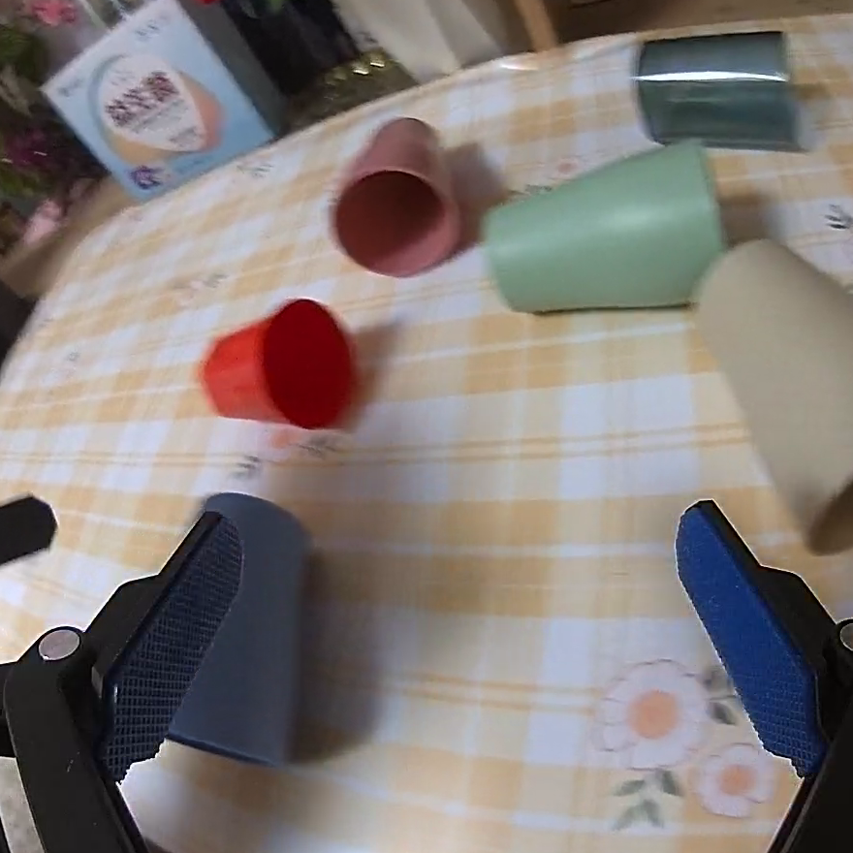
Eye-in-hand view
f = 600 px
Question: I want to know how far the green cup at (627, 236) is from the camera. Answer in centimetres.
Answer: 23.3 cm

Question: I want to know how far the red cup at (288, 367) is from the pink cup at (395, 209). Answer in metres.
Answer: 0.141 m

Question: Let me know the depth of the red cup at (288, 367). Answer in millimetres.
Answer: 287 mm

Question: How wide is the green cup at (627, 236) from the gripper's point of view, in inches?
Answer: 2.4 in

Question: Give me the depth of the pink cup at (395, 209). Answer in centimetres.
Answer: 37.5 cm

